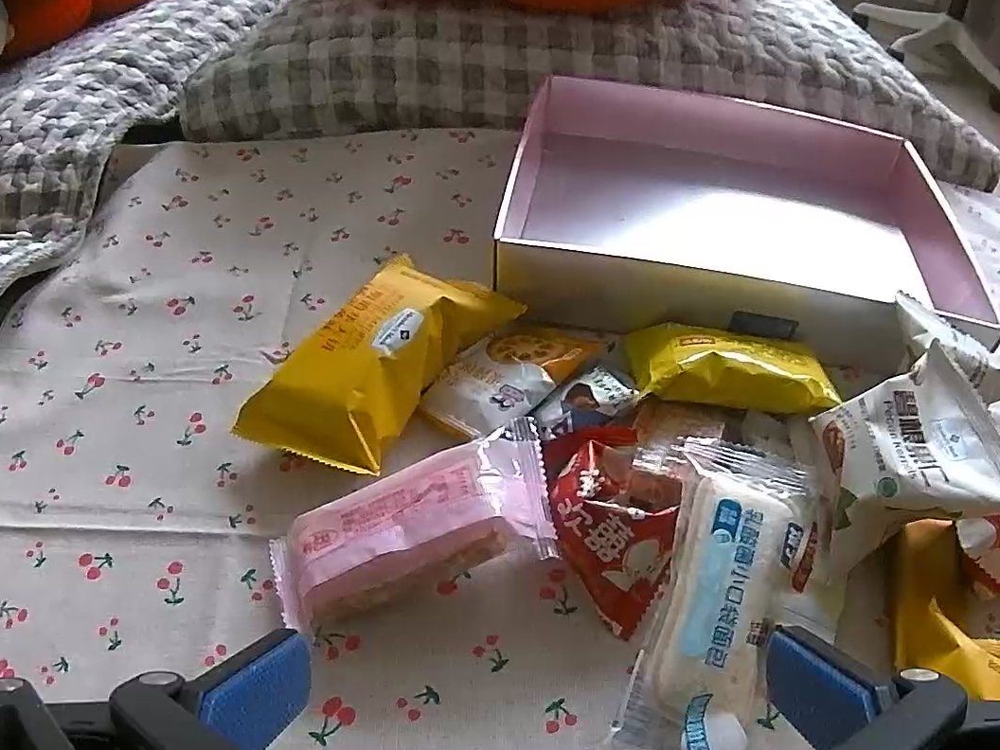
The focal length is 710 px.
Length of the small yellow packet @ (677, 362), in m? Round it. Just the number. 0.09
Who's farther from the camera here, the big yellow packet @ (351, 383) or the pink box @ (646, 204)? pink box
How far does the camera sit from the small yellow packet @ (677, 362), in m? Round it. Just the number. 0.27
